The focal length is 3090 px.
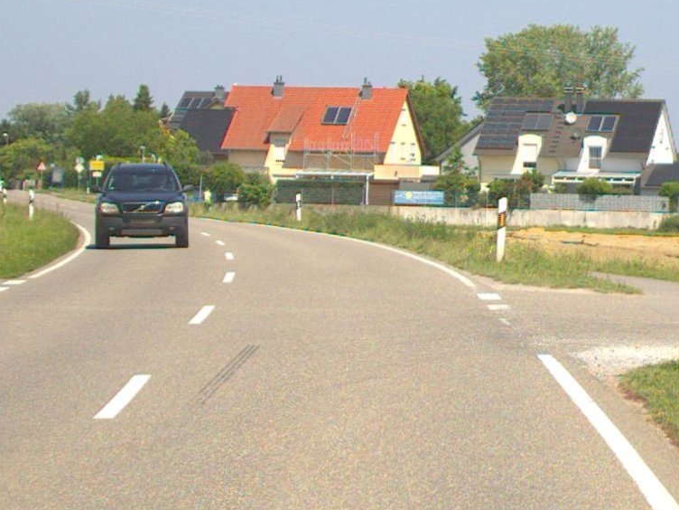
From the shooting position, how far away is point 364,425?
59.8 ft

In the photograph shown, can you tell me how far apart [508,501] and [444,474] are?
117 cm

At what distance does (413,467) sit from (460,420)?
9.38ft

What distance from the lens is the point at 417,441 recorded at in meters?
17.2

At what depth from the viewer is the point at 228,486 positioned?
1481cm

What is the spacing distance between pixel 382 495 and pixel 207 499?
32.0 inches

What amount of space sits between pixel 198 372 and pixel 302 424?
181 inches

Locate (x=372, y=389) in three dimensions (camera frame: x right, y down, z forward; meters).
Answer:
(0.23, 0.91, 21.08)

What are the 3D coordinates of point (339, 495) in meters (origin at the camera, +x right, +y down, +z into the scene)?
(0.00, 1.11, 14.38)

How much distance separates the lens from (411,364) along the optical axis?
23938 millimetres

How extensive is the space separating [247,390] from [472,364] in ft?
10.7

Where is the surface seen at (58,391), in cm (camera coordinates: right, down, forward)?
(-188, 91, 2085)

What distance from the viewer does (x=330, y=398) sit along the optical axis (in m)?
20.1

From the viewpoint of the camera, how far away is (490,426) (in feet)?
59.8

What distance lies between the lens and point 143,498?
14.3 metres

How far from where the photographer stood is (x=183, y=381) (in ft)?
71.9

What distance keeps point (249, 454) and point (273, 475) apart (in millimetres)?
1216

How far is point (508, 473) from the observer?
1547 cm
